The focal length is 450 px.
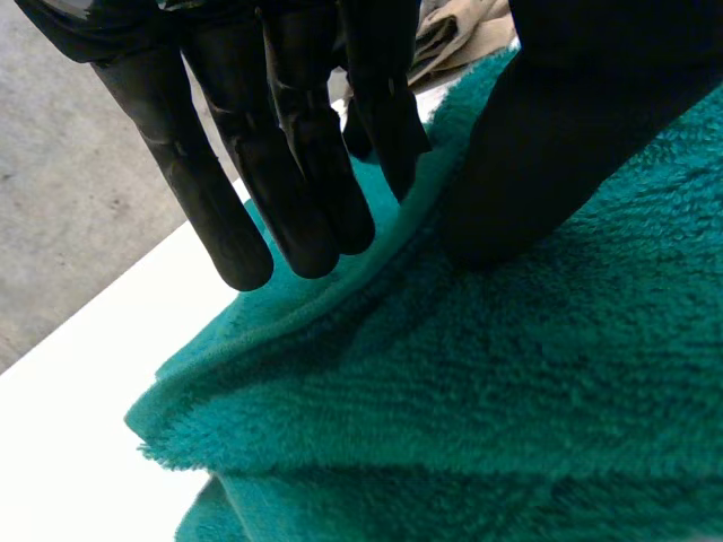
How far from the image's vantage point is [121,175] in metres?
0.60

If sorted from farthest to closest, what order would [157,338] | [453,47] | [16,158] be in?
[16,158]
[453,47]
[157,338]

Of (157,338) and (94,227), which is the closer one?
(157,338)

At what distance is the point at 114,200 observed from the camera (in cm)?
59.4

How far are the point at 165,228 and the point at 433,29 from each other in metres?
0.45

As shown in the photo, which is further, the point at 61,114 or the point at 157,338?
the point at 61,114

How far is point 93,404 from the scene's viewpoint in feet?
0.91

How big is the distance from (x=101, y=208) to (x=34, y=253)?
95 mm

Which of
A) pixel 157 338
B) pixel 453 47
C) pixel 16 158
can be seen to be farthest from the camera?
pixel 16 158

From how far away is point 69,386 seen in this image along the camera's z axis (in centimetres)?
33.0

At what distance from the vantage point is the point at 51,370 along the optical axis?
0.39m

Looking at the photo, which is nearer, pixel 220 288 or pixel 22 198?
pixel 220 288

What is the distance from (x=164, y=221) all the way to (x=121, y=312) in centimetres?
24.9

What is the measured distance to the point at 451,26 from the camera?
420mm

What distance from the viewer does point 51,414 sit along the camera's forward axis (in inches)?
11.90

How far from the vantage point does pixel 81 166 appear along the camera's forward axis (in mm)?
568

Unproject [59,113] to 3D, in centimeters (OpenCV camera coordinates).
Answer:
(-38.1, -20.3, 55.2)

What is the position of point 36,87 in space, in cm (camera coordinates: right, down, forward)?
(-39.8, -22.9, 53.7)

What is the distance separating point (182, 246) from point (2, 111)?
26.3 cm

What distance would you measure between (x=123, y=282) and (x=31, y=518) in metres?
0.38

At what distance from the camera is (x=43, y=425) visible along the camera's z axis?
294 millimetres

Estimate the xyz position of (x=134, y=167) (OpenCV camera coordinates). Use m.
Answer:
(-0.316, -0.149, 0.613)

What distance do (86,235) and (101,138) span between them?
0.431 feet
